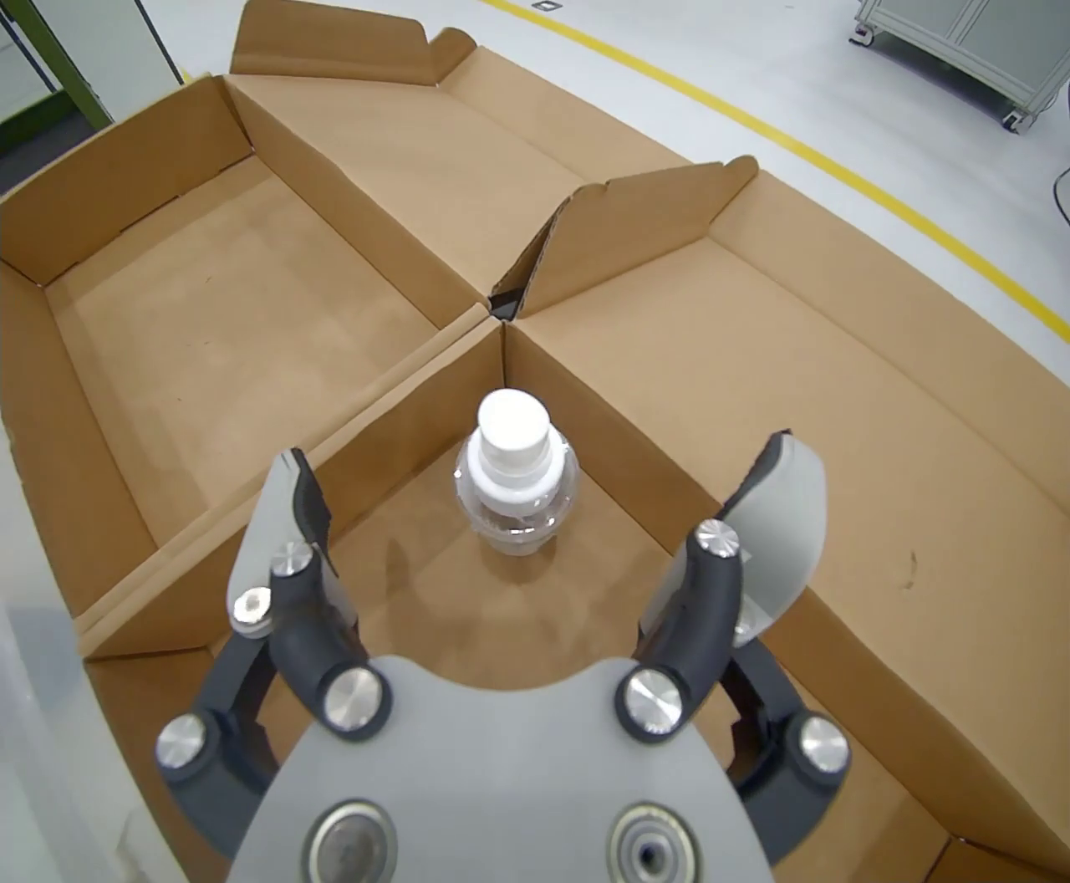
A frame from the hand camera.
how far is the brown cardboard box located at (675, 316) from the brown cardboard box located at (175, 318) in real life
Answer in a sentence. The straight-line distance between the brown cardboard box located at (175, 318) and the brown cardboard box located at (675, 316) is 33.0 cm.
